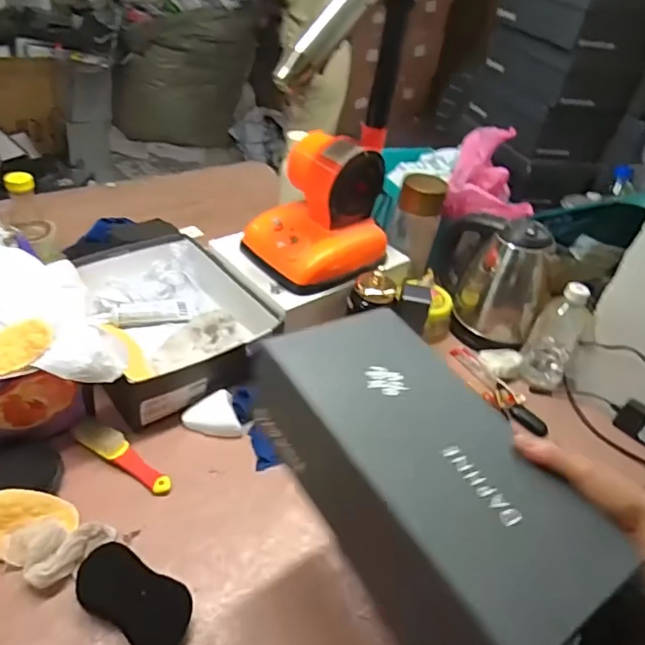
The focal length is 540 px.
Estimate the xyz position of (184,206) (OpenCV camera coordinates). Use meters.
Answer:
(-0.327, -0.275, 1.246)

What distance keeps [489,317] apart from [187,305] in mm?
536

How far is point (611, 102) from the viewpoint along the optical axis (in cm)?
114.5

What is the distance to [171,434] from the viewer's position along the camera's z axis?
74.9 cm

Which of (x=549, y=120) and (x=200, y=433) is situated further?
(x=549, y=120)

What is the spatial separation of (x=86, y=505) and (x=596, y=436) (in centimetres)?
74.0

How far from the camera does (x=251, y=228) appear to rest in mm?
897

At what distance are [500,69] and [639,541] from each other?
1118 millimetres

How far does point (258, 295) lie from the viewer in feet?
2.824

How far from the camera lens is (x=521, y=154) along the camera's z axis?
118.6cm

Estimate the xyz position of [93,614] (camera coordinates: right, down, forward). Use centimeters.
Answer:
(-23.6, 30.1, 56.2)

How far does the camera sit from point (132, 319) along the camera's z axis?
89.8 cm

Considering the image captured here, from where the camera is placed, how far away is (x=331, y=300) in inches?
35.06

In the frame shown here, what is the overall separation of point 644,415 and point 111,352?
785mm

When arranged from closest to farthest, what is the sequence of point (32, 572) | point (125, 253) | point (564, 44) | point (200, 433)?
point (32, 572), point (200, 433), point (125, 253), point (564, 44)

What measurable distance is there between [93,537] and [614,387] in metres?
0.793

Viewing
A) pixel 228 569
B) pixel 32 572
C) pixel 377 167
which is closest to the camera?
pixel 32 572

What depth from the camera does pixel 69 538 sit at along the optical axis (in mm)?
587

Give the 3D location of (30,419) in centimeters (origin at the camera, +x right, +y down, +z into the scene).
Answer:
(-36.7, 12.1, 66.3)

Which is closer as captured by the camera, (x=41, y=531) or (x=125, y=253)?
(x=41, y=531)

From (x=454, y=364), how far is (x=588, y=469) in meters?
0.508

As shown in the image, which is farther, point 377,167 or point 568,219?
point 568,219

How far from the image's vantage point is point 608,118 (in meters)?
1.160
